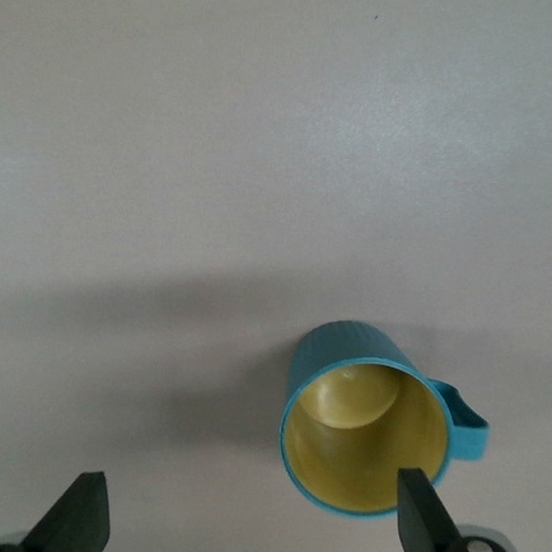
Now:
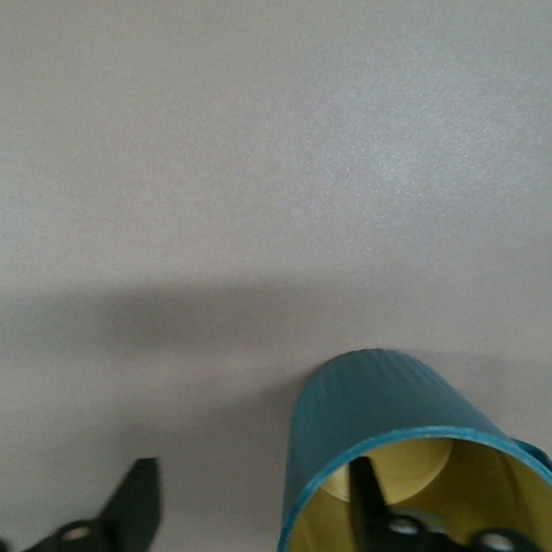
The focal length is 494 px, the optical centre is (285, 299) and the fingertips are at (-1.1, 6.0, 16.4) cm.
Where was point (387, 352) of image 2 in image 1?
[354, 322]
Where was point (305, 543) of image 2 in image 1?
[301, 447]
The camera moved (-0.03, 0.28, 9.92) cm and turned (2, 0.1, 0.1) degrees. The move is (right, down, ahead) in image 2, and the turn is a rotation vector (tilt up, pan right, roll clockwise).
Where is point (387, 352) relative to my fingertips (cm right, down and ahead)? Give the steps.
In image 1: (354, 322)
Lens distortion: small
Without the rotation = (354, 322) rotated by (-2, -0.1, -0.1) degrees = (353, 339)
Parallax in x = 353 - 387 = -34 px
Pixels from centre = 353 - 285 = 68 px
Depth = (focal length · move right - pixels from centre · move ahead) / parallax = (494 · (-0.03) - 68 · 9.92) / (-34) = (-14.82 - 674.56) / (-34) = -689.38 / (-34) = 20.3 cm
Right of the camera = (x - centre x) · depth / focal length = (387 - 285) · 20.3 / 494 = 4.2 cm
Down from the camera = (y - centre y) · depth / focal length = (352 - 299) · 20.3 / 494 = 2.2 cm
Offset = (right, down, depth) - fingertips = (4.2, 2.2, 20.3) - (-1.1, 6.0, 16.4) = (5.3, -3.8, 3.9) cm
Would closing now pinch that exact spot? no
